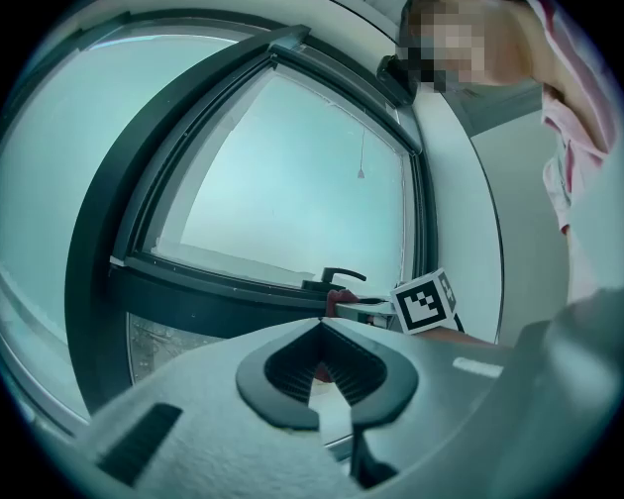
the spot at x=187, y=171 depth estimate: 258 mm
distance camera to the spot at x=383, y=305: 216 mm
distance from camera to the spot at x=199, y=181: 274 mm
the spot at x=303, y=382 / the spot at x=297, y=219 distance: 335 mm
